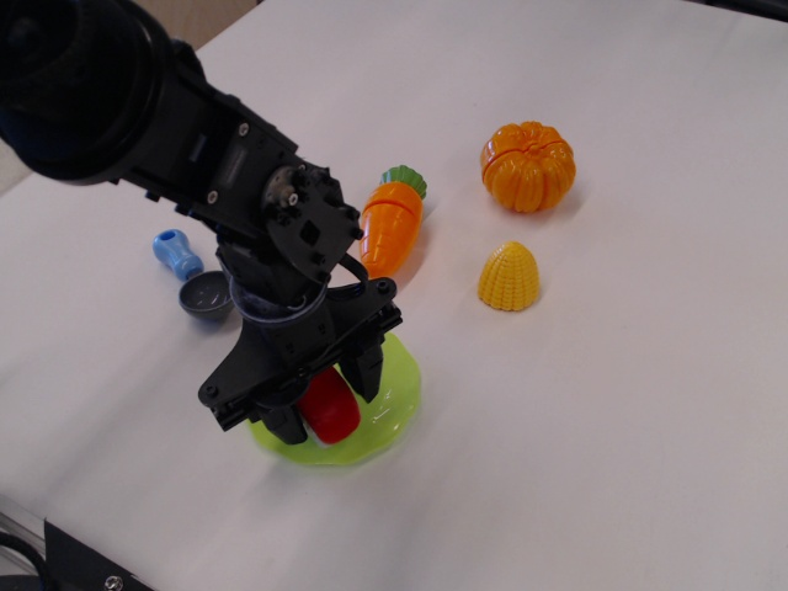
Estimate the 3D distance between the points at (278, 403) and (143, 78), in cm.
19.9
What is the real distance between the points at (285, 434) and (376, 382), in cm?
5.4
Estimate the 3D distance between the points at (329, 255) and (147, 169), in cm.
9.9
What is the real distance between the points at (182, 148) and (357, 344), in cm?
17.0
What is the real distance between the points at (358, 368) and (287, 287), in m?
0.096
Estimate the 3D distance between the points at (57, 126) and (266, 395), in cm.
20.0
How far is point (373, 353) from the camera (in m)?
0.362
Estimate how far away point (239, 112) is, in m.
0.215
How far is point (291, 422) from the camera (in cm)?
36.1
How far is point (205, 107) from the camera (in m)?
0.209
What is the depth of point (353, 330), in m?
0.355
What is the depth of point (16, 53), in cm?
14.8
